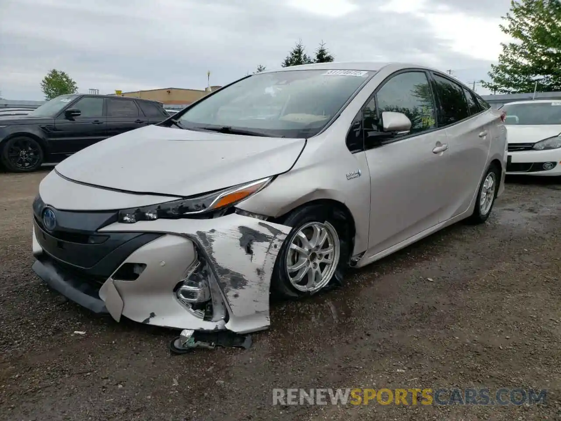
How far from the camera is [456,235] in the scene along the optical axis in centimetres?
443

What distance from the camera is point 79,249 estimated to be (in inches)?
89.0

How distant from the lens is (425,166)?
3.40m

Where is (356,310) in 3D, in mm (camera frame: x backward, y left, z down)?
(-2822, -483, 633)

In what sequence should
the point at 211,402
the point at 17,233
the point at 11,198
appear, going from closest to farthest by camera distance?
1. the point at 211,402
2. the point at 17,233
3. the point at 11,198

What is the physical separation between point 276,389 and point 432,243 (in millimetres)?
2618

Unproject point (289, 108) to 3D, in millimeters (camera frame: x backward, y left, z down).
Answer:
(-3111, -60, -710)

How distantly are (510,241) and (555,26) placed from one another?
2094cm

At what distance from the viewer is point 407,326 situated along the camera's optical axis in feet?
8.68

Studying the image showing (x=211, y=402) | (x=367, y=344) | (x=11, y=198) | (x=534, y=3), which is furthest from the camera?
(x=534, y=3)

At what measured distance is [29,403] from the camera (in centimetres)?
192

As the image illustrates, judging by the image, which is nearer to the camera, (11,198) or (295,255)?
(295,255)

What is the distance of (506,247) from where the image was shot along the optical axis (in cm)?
409

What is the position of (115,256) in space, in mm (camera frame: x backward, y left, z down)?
(-2178, 807, 224)

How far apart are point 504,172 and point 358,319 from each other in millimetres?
3194

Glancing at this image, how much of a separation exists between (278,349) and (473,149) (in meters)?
2.82

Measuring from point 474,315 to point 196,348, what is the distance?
1.73 m

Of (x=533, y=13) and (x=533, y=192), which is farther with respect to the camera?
(x=533, y=13)

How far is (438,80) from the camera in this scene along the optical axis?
13.0 ft

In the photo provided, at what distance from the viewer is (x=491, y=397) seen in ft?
6.68

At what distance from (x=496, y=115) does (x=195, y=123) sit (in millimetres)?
3294

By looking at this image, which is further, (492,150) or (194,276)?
(492,150)

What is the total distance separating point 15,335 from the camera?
7.95 feet
